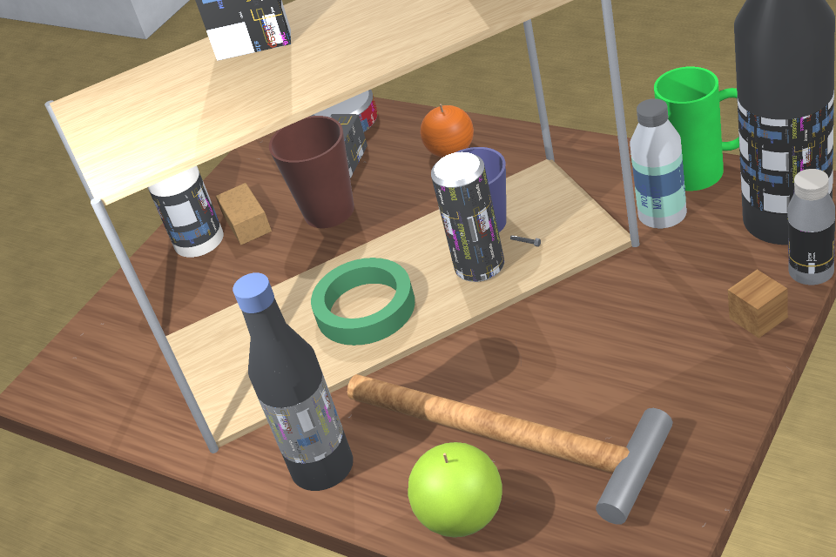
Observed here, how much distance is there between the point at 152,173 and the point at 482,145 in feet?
1.82

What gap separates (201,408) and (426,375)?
225 millimetres

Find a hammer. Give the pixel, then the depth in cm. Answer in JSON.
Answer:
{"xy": [536, 438], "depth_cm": 113.5}

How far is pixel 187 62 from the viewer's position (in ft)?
3.81

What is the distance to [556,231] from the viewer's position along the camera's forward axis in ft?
4.45

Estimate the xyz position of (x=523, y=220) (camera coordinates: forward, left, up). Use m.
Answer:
(1.381, -0.114, 0.062)

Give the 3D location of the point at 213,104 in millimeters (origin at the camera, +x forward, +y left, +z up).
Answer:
(1102, 175, 150)

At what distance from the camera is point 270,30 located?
1137 millimetres

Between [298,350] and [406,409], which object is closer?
[298,350]

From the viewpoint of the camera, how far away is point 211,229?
57.22 inches

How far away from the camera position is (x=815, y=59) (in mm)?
1142

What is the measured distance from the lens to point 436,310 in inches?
51.37

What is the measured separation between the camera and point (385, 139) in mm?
1557

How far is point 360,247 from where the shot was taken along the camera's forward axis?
1.40 metres

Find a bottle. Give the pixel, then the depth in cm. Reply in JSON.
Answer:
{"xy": [187, 213], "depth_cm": 142.3}

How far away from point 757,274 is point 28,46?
8.792 feet

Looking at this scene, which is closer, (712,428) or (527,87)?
(712,428)

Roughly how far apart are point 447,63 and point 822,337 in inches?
46.85
